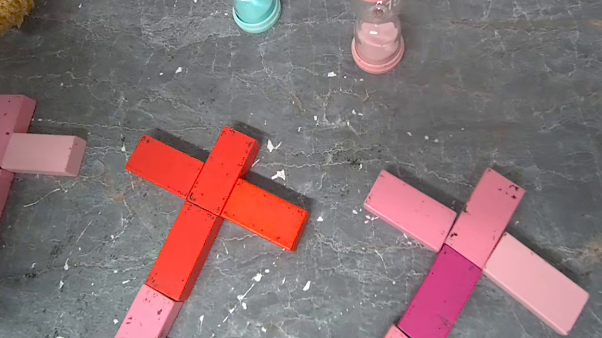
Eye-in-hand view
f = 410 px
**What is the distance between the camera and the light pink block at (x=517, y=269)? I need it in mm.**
265

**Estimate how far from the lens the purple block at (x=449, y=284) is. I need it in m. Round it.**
0.27

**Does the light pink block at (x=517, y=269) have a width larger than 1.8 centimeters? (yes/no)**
Yes.

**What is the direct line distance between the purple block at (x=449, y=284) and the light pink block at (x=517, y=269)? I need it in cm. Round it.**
5

